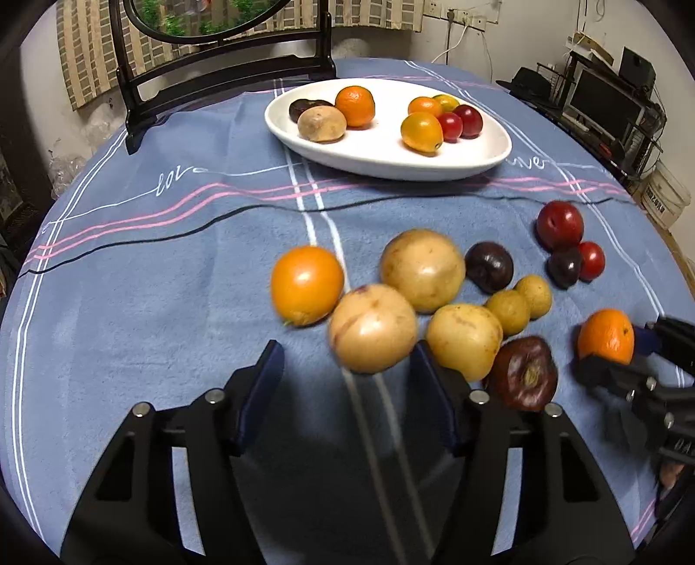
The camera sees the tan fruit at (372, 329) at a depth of 10.4cm.
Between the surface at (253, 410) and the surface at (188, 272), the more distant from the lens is the surface at (188, 272).
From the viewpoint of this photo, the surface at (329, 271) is 12.3cm away.
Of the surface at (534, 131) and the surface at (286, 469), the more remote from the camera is the surface at (534, 131).
